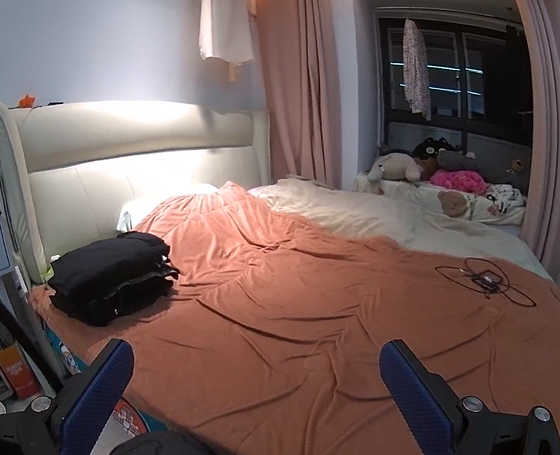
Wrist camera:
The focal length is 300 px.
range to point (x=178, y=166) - 61 in
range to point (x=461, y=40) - 72 in
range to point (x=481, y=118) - 78 in
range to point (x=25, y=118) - 30 in
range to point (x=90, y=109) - 40 in
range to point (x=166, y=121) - 57 in
